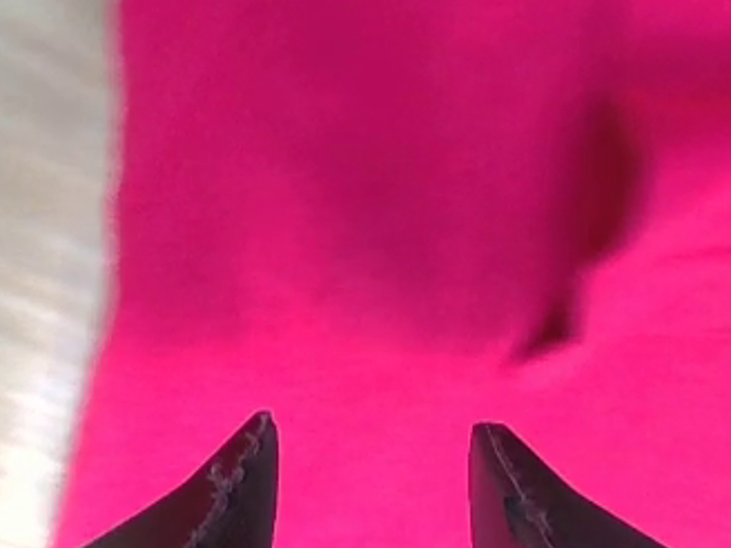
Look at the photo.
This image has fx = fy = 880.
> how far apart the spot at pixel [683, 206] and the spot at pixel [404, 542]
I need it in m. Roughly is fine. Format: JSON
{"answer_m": 0.12}
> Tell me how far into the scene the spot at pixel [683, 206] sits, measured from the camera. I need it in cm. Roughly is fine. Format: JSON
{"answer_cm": 16}
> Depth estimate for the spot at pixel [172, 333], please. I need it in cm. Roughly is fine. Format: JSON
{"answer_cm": 18}
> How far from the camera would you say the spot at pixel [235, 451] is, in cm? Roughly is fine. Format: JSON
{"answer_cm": 13}
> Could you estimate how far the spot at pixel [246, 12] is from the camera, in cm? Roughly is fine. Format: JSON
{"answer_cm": 15}
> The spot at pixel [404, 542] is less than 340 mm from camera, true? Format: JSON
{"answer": true}
